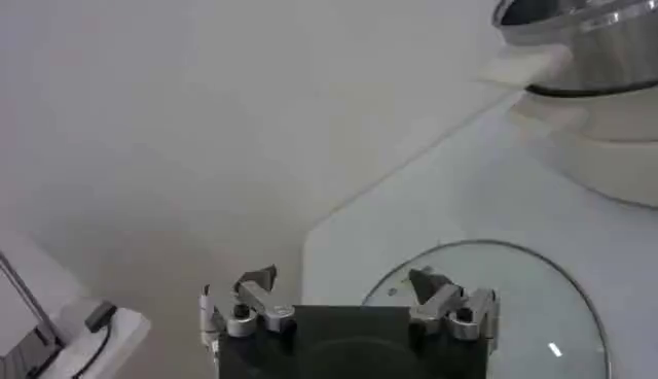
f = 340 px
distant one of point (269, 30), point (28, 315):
point (28, 315)
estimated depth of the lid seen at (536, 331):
312 mm
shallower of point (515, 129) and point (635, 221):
point (635, 221)
